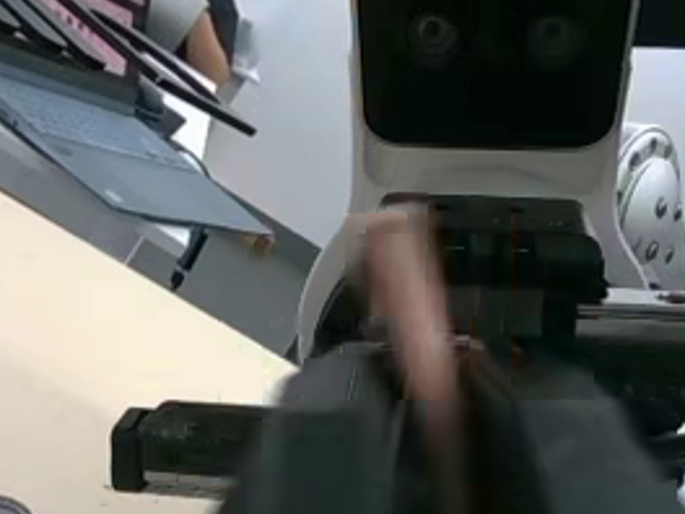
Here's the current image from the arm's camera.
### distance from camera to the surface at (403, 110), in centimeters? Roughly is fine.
17 cm

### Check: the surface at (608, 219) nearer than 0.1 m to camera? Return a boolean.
false

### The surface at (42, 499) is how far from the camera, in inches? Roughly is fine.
15 in

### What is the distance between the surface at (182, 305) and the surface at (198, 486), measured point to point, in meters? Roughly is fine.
0.54 m

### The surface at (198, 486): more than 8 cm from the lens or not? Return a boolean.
true

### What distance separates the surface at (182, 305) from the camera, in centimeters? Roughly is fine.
69 cm

